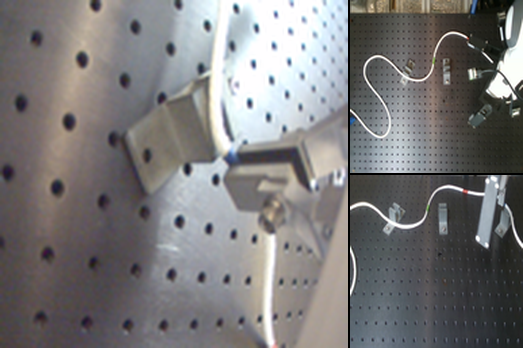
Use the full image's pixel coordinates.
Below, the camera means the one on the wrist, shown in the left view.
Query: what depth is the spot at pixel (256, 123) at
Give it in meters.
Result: about 0.206 meters
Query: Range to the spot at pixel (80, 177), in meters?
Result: about 0.130 meters
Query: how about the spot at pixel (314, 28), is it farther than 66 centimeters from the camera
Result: no
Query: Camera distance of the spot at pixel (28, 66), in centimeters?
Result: about 11.3 centimeters
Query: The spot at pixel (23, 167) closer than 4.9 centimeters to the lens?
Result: no
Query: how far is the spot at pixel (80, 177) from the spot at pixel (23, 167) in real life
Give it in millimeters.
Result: about 28 millimeters
